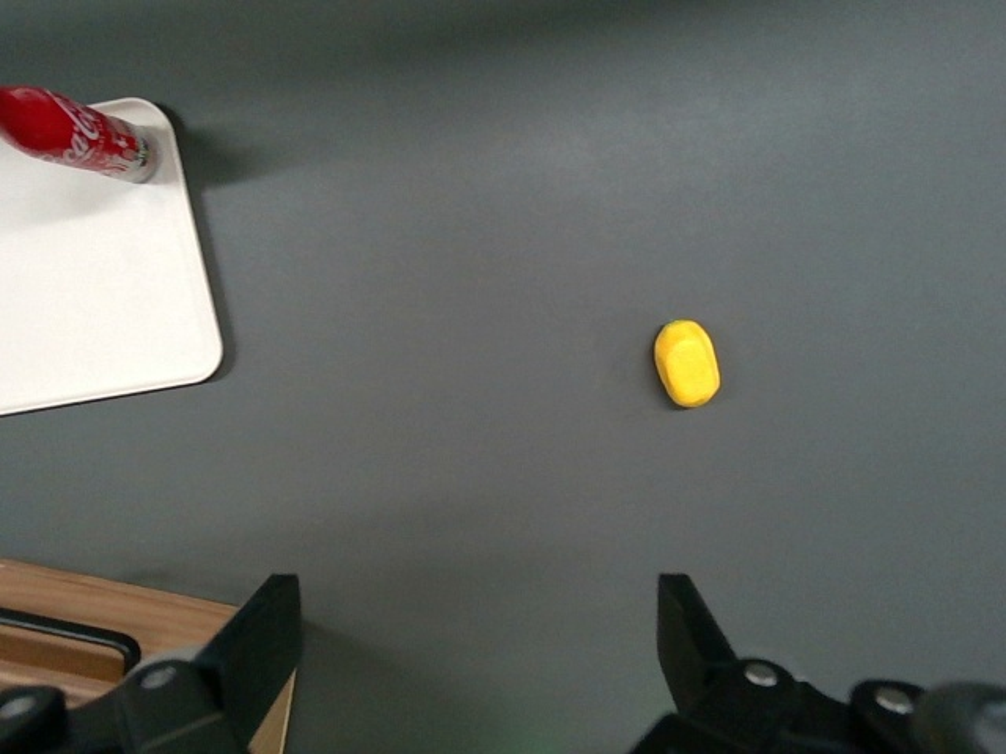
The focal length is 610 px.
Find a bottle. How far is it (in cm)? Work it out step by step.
Position in the image: (71, 129)
Endpoints: (67, 165), (84, 106)
Size in pixels = sqrt((84 - 67)^2 + (165 - 106)^2) = 61 px
Real size: about 4.8 cm
Distance = focal length * real size / size in pixels = 610 * 4.8 / 61 = 48.0 cm
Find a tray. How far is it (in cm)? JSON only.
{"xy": [95, 300], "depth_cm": 58.8}
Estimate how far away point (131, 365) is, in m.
0.60
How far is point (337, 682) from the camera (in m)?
0.64
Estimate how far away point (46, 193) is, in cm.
57.5
